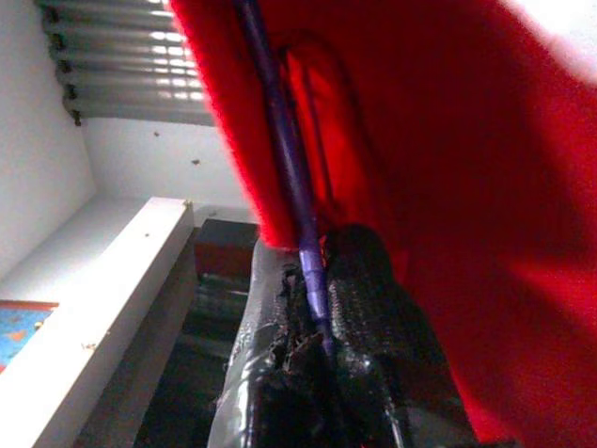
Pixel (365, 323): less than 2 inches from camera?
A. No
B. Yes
A. No
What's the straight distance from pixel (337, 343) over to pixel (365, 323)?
0.2 inches
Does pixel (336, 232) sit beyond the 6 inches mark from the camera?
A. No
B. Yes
A. No
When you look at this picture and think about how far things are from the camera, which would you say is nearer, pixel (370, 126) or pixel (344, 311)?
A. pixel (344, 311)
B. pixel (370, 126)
A. pixel (344, 311)
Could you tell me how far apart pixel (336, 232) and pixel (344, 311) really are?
0.7 inches
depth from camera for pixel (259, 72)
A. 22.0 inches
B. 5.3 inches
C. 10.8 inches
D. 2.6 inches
D. 2.6 inches
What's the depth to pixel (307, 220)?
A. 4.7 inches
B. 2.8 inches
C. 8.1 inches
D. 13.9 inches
B. 2.8 inches
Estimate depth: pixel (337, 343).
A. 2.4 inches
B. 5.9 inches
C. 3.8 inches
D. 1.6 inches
A. 2.4 inches
